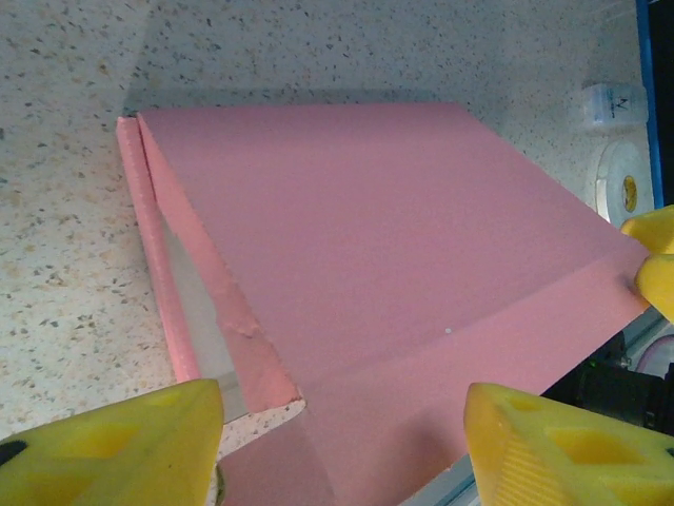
Hey, which is nearer the camera, the point at (149, 85) or the point at (279, 329)?
(A) the point at (149, 85) (B) the point at (279, 329)
B
What distance separates the point at (405, 407) from the camera?
(A) 19.4 centimeters (B) 10.0 centimeters
B
Now determine: the point at (578, 422) or the point at (111, 102), which is farther from the camera?
(A) the point at (578, 422) (B) the point at (111, 102)
B
